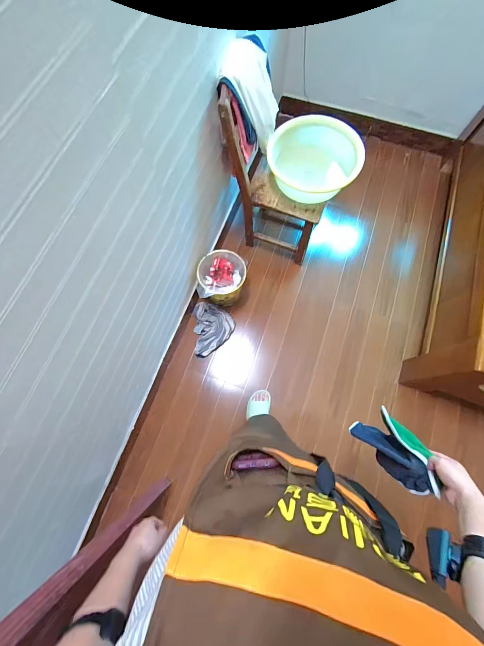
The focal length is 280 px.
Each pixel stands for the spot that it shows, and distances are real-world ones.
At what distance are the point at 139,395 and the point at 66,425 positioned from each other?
40.4cm

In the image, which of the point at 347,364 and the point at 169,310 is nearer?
the point at 169,310

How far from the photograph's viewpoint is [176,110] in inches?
28.74

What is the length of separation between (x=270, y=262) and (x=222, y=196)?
41.8cm

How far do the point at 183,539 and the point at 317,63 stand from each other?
2.13 metres

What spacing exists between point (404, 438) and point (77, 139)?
35.51 inches

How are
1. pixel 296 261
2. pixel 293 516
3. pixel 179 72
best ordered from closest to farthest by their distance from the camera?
pixel 293 516
pixel 179 72
pixel 296 261

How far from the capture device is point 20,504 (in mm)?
657

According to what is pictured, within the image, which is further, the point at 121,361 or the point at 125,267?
the point at 121,361

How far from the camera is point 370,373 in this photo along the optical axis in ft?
4.37

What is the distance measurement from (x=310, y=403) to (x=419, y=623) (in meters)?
1.18

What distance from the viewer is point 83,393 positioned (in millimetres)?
757

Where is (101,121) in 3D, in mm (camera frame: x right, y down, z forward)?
(-259, -371, 512)

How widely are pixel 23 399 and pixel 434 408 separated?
1.49 meters

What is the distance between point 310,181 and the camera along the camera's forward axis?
1254mm

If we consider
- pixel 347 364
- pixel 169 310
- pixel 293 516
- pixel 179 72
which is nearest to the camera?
pixel 293 516

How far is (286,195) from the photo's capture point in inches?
45.04

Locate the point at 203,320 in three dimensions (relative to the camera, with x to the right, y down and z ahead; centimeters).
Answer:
(-19.3, -1.4, 141.2)

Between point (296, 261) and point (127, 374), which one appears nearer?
point (127, 374)

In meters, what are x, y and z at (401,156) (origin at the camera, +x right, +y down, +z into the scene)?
(0.936, -0.979, 1.635)

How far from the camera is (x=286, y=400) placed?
1329 millimetres

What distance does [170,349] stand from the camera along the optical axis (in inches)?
53.50

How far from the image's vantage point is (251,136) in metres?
1.01
